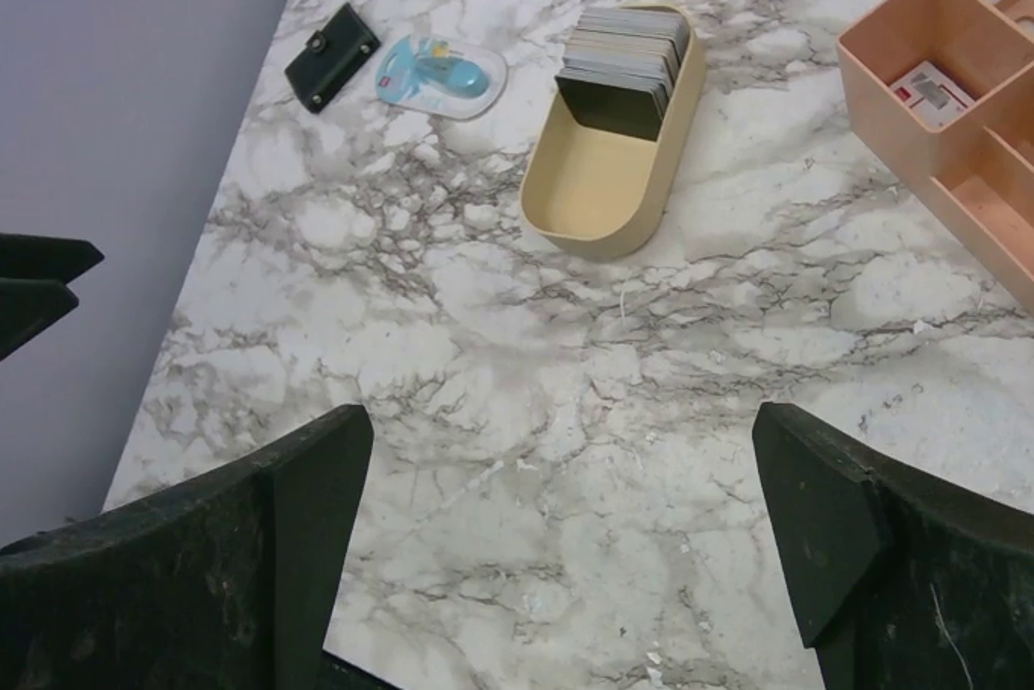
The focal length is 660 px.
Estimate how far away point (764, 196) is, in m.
0.449
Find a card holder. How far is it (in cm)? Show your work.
Location: (332, 55)
Endpoints: (296, 96), (363, 22)
Size in the image = sqrt((363 - 296)**2 + (96 - 22)**2) = 100 px
Real size ~ 10.6 cm
Distance from the camera = focal length * real size / size in the image = 660 * 10.6 / 100 = 70.0 cm
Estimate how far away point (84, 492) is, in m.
0.697
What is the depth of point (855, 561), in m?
0.096
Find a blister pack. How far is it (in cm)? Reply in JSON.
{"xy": [438, 75], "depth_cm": 59.6}
